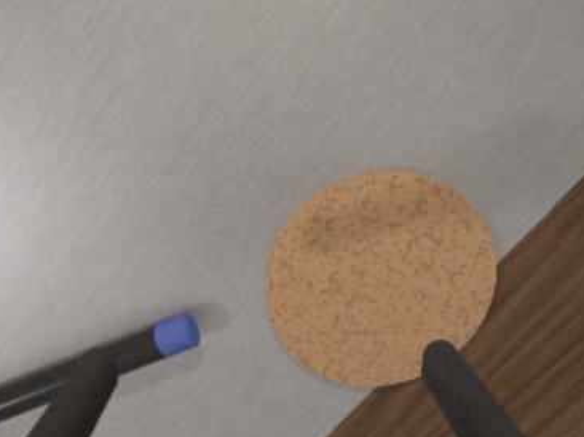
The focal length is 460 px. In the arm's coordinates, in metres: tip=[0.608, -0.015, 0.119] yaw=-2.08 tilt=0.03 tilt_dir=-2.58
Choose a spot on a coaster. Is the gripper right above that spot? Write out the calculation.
Coaster: pixel (378, 276)
Going straight down, the gripper lands at: (262, 276)
Gap right in the picture: about 0.046 m
Gap up in the picture: about -0.001 m
Picture right, in the arm's axes = (cos(yaw), sin(yaw)) = (cos(-2.08), sin(-2.08)) = (-0.487, -0.873)
Picture up, in the arm's axes = (-sin(yaw), cos(yaw)) = (0.873, -0.487)
Move = gap right * picture right + gap up * picture up = 0.046 * (-0.487, -0.873) + (-0.001) * (0.873, -0.487) = (-0.023, -0.040) m
Goal = tip + move = (0.608, -0.015) + (-0.023, -0.040) = (0.585, -0.055) m
Distance to move = sqrt((-0.023)^2 + (-0.040)^2) = 0.046 m
Lined up (within 0.02 m)? 0.046 >= 0.02, so no
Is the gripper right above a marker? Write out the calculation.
Marker: pixel (42, 386)
Going straight down, the gripper lands at: (262, 276)
Gap right in the picture: about -0.089 m
Gap up in the picture: about -0.039 m
Picture right, in the arm's axes = (cos(yaw), sin(yaw)) = (cos(-2.08), sin(-2.08)) = (-0.487, -0.873)
Picture up, in the arm's axes = (-sin(yaw), cos(yaw)) = (0.873, -0.487)
Move = gap right * picture right + gap up * picture up = -0.089 * (-0.487, -0.873) + (-0.039) * (0.873, -0.487) = (0.009, 0.097) m
Goal = tip + move = (0.608, -0.015) + (0.009, 0.097) = (0.617, 0.082) m
Distance to move = sqrt(0.009^2 + 0.097^2) = 0.097 m
Lined up (within 0.02 m)? 0.097 >= 0.02, so no
